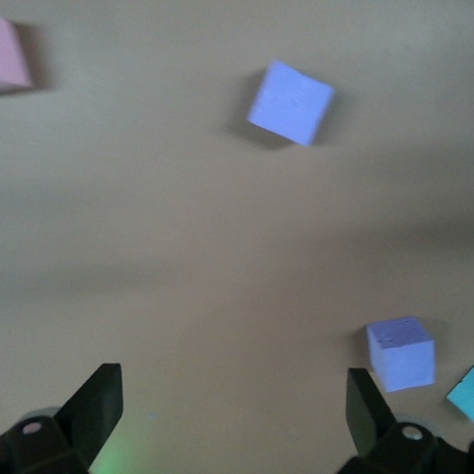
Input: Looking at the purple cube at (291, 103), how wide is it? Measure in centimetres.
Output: 6.1
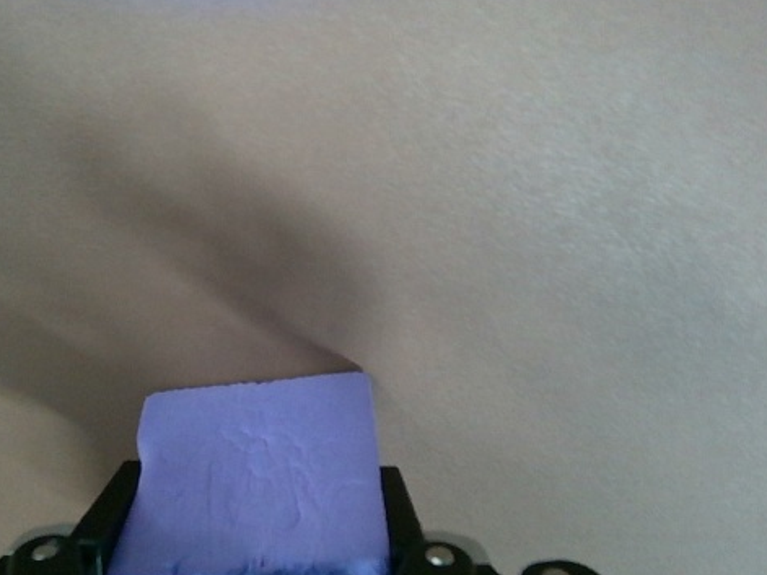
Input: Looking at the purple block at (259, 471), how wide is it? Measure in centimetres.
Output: 5.3
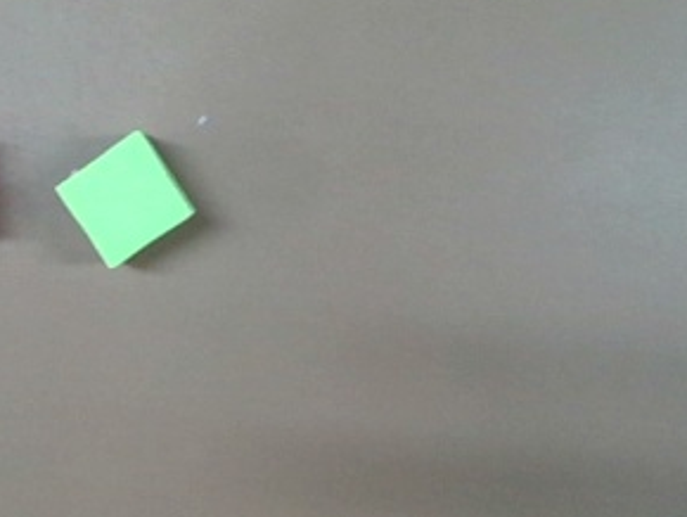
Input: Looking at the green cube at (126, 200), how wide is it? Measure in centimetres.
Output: 6.2
